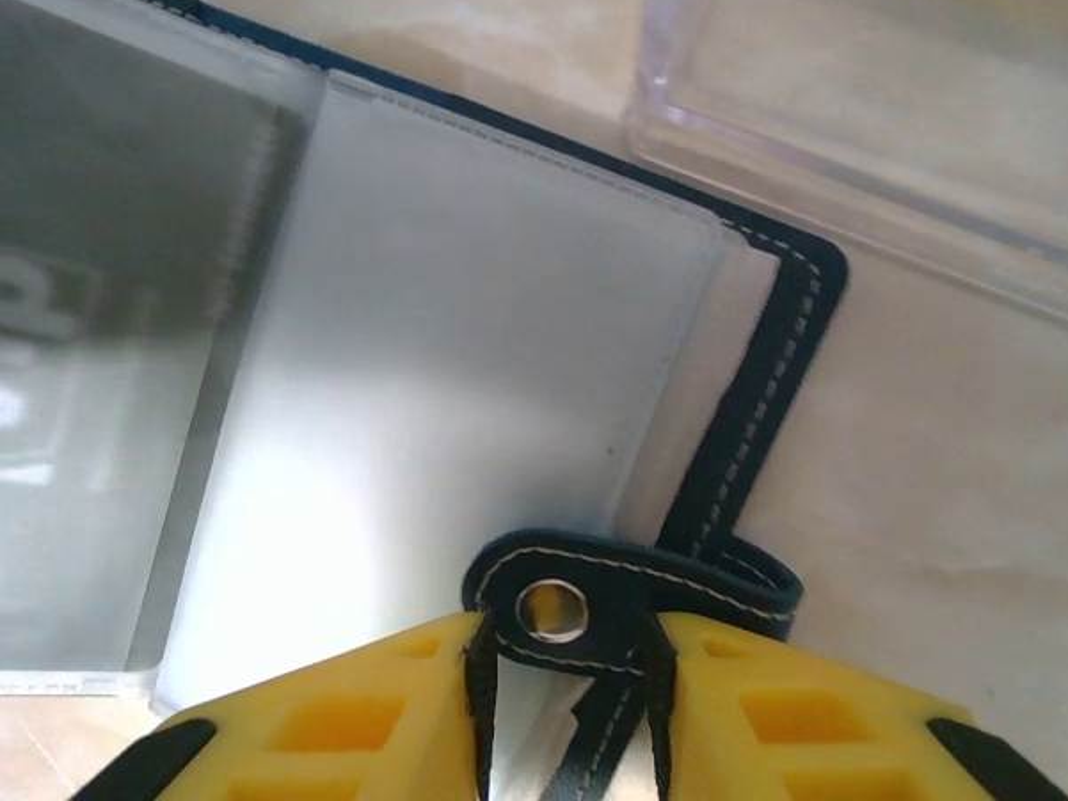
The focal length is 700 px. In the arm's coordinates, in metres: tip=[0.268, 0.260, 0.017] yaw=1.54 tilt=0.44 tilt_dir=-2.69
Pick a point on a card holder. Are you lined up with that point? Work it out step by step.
Card holder: pixel (482, 357)
Where the gripper would land: (574, 644)
Offset right in the image ≈ -0.014 m
Offset up in the image ≈ 0.039 m
Image right, in the arm's axes = (cos(yaw), sin(yaw)) = (cos(1.54), sin(1.54)) = (0.031, 1.000)
Image up, in the arm's axes = (-sin(yaw), cos(yaw)) = (-1.000, 0.031)
Move = offset right · image right + offset up · image up = -0.014 · (0.031, 1.000) + 0.039 · (-1.000, 0.031) = (-0.039, -0.013) m
Goal = tip + move = (0.268, 0.260) + (-0.039, -0.013) = (0.229, 0.247) m
Distance to move = √((-0.039)² + (-0.013)²) = 0.041 m
Lined up (within 0.02 m)? 0.041 ≥ 0.02, so no
